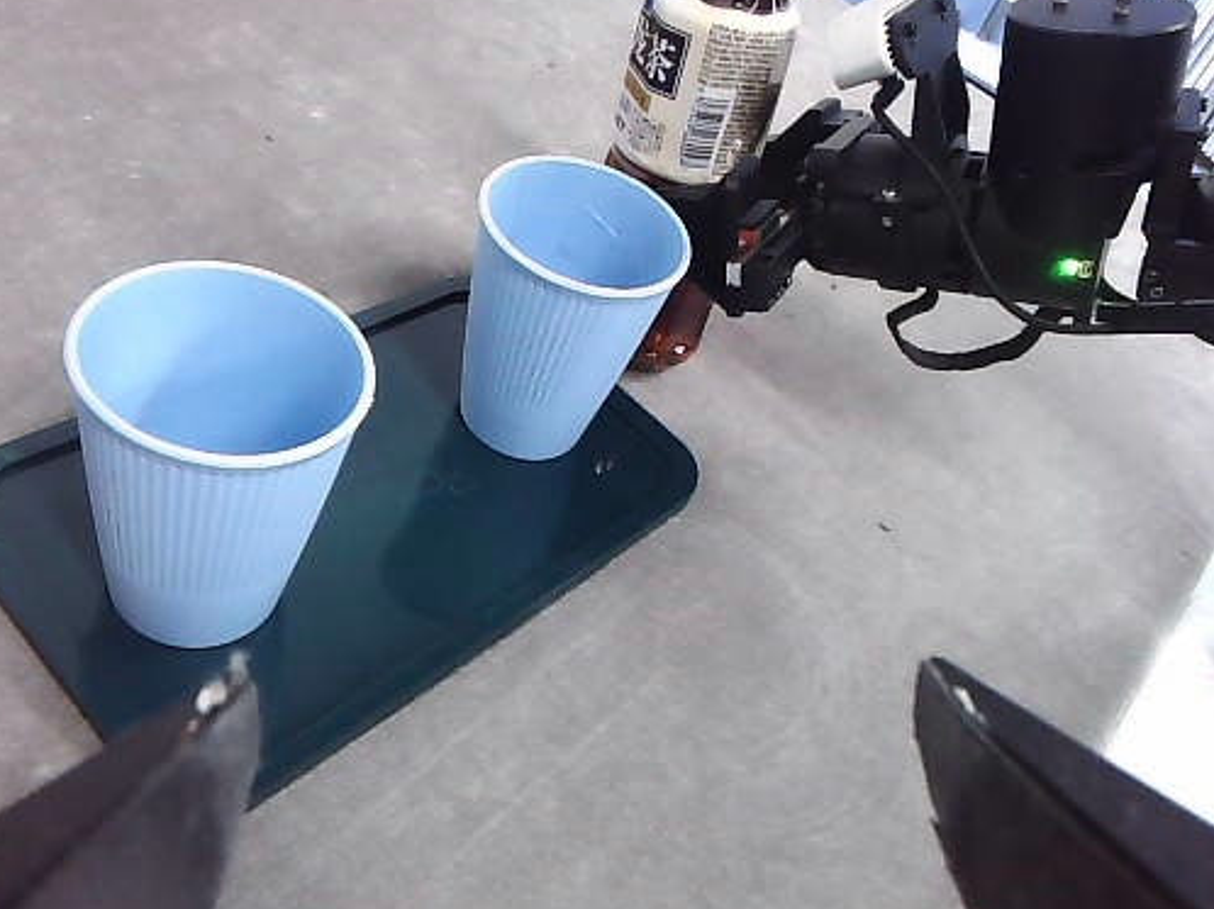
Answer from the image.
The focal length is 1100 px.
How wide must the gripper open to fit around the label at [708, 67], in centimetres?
6.5 cm
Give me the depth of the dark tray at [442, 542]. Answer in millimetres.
446 mm
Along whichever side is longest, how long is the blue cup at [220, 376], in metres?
0.121 m
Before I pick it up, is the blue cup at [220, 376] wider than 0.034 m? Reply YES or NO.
YES
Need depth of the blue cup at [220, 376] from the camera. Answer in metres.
0.372 m
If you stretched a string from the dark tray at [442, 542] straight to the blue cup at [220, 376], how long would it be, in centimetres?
11.7 cm
